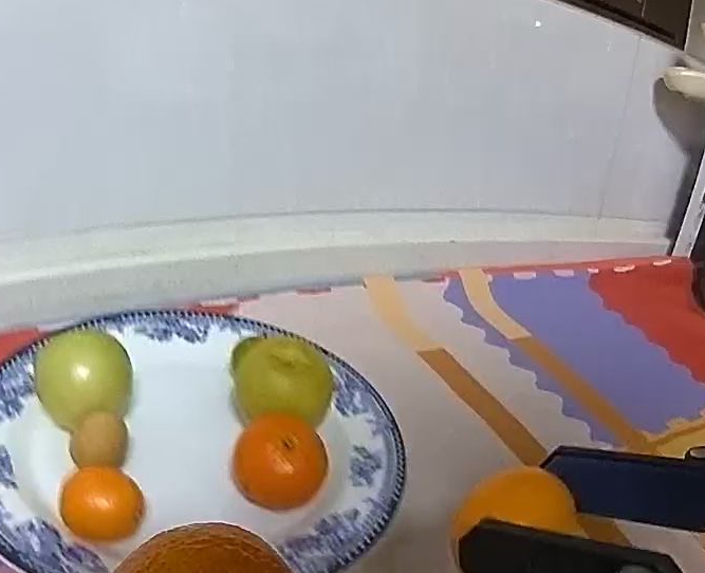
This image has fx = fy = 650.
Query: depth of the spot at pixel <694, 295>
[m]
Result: Roughly 0.636 m.
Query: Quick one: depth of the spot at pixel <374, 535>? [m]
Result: I'd estimate 0.257 m.
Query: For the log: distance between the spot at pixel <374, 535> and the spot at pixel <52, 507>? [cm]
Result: Just about 13.9 cm.
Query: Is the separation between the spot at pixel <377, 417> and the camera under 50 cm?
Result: Yes.
